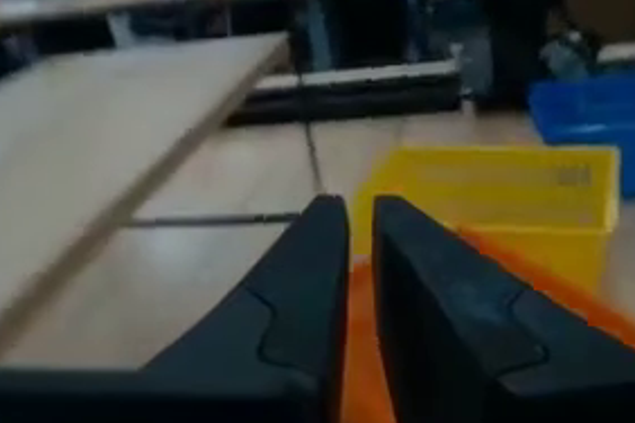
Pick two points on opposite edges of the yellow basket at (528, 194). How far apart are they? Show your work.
True size ≈ 15.7 cm
Opposite edges: (365, 184), (612, 220)
Size in pixels = √((612 − 365)² + (220 − 184)²) = 250 px
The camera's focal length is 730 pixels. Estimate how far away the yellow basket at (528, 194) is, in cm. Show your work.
Distance from the camera = focal length × true size / size in pixels = 730 × 15.7 / 250 = 45.8 cm
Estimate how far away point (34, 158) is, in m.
0.346
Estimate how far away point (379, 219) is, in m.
0.099
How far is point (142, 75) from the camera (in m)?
0.468
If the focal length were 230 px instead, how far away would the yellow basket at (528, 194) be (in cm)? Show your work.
Distance from the camera = focal length × true size / size in pixels = 230 × 15.7 / 250 = 14.4 cm
